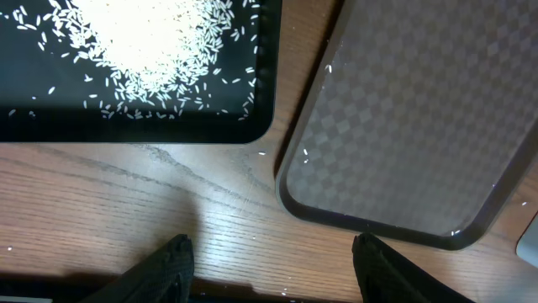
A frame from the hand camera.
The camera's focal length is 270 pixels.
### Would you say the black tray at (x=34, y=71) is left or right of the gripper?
Left.

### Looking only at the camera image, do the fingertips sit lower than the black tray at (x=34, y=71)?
Yes.

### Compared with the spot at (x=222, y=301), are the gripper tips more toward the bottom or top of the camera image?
Top.

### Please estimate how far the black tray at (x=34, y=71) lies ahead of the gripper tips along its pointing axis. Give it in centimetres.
Approximately 13.9 centimetres.

